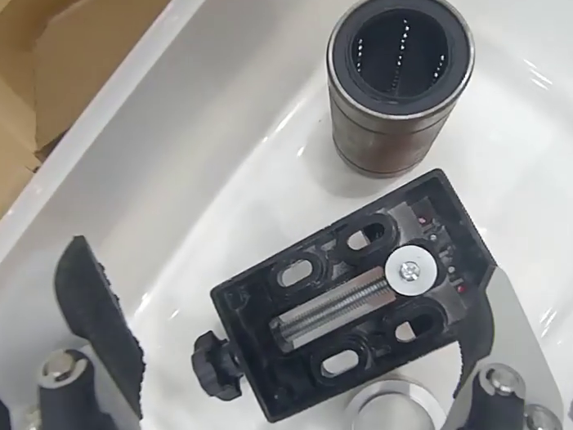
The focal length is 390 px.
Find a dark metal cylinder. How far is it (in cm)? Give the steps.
Position in the image: (401, 47)
Endpoints: (328, 44), (449, 113)
Apparent size = sqrt((449 - 328)**2 + (113 - 44)**2) = 139 px
Real size ~ 4.9 cm
Distance from the camera = focal length * real size / apparent size = 390 * 4.9 / 139 = 13.7 cm
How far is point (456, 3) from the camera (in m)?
0.20
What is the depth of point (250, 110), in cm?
20.7
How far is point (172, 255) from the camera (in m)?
0.21
